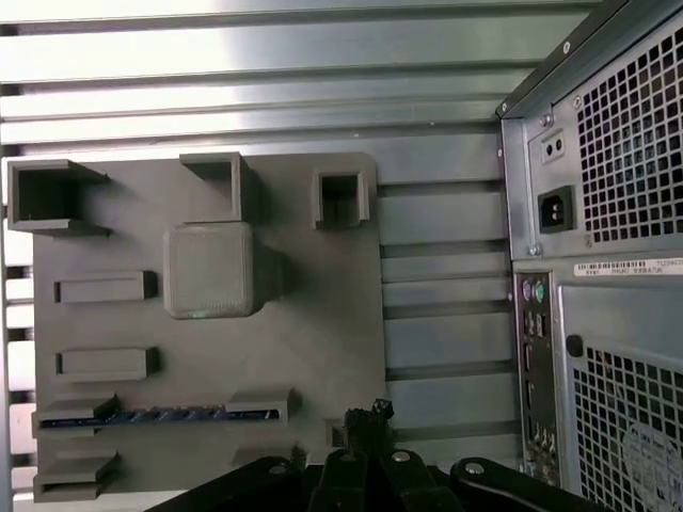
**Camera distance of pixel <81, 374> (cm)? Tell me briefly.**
About 24.9 centimetres from the camera.

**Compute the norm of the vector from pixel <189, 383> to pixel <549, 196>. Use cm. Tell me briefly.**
roughly 24.2 centimetres

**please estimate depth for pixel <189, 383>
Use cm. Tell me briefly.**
It's roughly 26.2 centimetres from the lens.

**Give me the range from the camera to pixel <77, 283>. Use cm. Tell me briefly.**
Maybe 25.3 centimetres.

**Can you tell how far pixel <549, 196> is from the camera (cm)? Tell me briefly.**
Looks like 24.0 centimetres.

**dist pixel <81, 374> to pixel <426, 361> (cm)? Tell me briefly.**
Looks like 21.0 centimetres.

